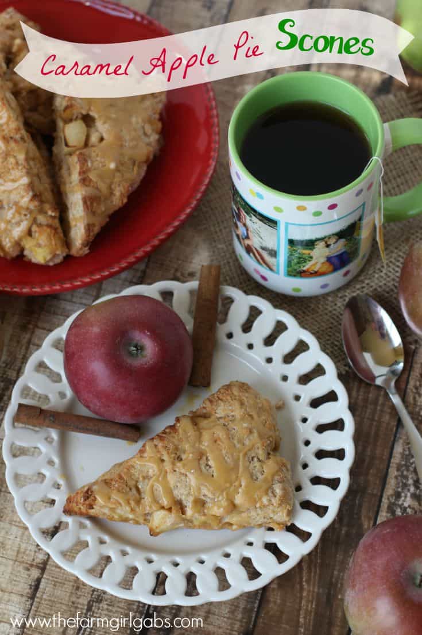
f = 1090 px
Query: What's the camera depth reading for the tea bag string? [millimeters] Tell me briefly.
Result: 646 millimeters.
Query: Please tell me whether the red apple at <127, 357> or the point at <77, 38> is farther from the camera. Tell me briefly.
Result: The point at <77, 38> is further away.
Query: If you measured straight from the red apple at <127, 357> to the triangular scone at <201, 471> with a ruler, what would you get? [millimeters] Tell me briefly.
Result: I'd say 78 millimeters.
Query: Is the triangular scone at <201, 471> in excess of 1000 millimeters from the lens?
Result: no
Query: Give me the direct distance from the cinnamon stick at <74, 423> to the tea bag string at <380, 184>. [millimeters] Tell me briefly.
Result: Somewhere around 229 millimeters.
